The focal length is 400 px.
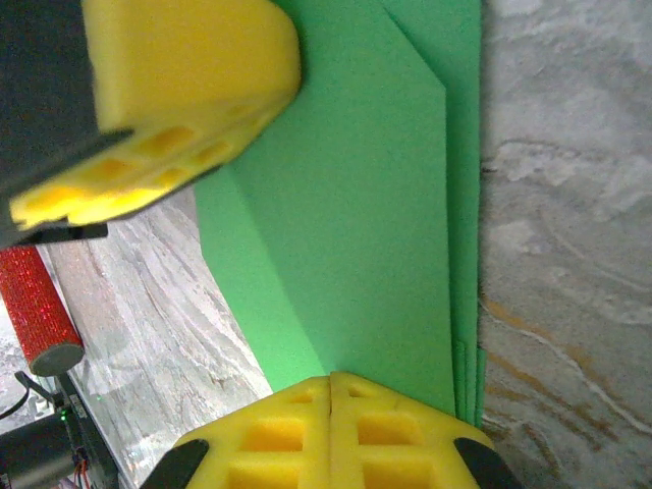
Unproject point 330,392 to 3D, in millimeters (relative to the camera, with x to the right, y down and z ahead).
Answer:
(1, 30, 81)

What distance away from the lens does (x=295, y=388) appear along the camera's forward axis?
3.25 inches

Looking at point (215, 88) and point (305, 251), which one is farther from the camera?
point (305, 251)

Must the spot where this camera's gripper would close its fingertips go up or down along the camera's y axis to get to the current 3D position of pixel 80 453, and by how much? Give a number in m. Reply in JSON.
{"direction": "down", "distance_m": 0.167}

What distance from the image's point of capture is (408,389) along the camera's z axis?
0.080 m

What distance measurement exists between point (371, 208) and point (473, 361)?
0.033m

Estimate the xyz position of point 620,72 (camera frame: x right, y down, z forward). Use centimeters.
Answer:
(3.5, -2.1, 4.7)

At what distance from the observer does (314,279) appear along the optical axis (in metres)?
0.095

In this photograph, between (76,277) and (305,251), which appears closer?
(305,251)

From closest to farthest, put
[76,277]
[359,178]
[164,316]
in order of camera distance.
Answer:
[359,178], [164,316], [76,277]

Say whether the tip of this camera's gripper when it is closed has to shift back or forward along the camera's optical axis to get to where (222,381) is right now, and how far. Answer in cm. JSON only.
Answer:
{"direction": "forward", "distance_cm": 5.3}

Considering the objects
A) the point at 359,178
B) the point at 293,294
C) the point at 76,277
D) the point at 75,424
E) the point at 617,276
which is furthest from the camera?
the point at 75,424

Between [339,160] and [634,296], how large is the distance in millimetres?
53

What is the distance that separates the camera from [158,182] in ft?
0.315

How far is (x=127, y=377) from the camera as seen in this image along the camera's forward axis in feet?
0.814

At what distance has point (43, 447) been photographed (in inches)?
14.49

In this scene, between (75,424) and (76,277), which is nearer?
(76,277)

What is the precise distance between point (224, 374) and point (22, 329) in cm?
28.8

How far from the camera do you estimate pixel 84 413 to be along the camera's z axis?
39.3 cm

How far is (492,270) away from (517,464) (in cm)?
3.3

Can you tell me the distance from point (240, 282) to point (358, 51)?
75 millimetres

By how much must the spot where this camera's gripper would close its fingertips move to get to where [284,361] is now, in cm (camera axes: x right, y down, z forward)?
(-1.3, -0.3, 1.8)

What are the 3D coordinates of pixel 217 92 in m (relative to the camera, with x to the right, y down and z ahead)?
(-0.019, -0.026, 0.068)

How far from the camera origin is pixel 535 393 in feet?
0.202

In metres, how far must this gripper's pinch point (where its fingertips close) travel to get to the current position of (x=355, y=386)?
0.012

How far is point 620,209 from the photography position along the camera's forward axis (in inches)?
1.94

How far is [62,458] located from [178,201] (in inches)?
14.82
